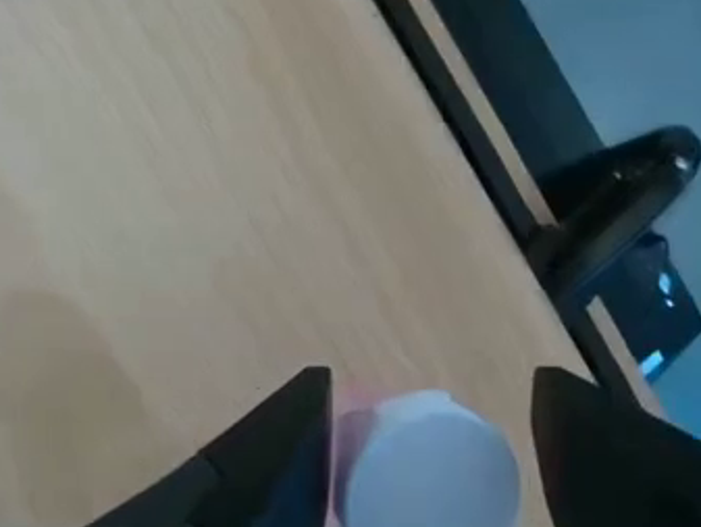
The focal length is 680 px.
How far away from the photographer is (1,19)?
0.140 meters

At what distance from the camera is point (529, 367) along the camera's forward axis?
16.4cm

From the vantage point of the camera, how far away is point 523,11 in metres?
0.635

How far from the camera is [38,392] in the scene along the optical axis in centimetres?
13.7

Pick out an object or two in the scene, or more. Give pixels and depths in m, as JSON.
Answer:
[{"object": "pink bottle", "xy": [423, 492], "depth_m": 0.092}]

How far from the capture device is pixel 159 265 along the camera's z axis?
0.474ft

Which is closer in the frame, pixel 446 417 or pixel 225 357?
pixel 446 417

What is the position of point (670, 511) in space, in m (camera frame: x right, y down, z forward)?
(0.032, 0.025, 0.066)

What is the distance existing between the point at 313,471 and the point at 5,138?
97mm

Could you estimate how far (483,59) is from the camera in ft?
2.017

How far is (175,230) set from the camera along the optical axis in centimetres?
14.6

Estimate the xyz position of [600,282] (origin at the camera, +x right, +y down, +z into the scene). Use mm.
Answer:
(70, 5, 189)

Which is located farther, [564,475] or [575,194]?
[575,194]

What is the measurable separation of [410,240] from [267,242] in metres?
0.033

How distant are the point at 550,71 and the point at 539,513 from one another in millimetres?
550

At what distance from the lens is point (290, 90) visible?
154 mm

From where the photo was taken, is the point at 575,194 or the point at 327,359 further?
the point at 575,194

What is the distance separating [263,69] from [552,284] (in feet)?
0.315
